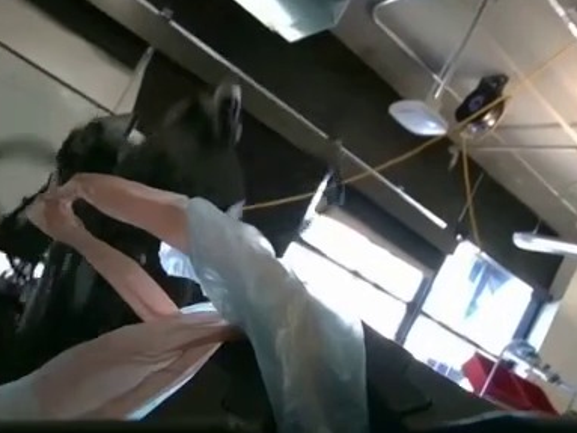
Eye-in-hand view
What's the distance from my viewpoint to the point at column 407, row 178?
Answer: 3.97 m.
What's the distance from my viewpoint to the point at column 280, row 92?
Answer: 3.40 m.
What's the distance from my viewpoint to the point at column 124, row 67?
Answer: 2.93 m.
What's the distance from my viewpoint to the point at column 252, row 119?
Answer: 3.32 m.
